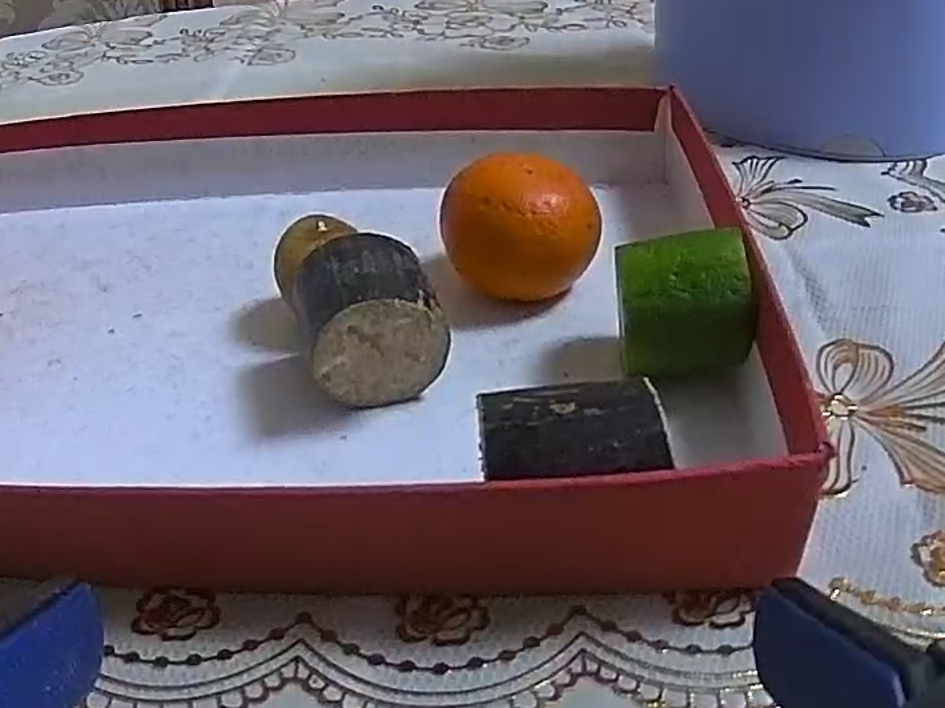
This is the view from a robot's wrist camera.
If this photo were cut into a left photo and a right photo, which one, left or right, would the green chunk mostly be missing from?
Answer:
Left
If the robot was trying to centre the green chunk, did its aim overshoot to the left?
Answer:
Yes
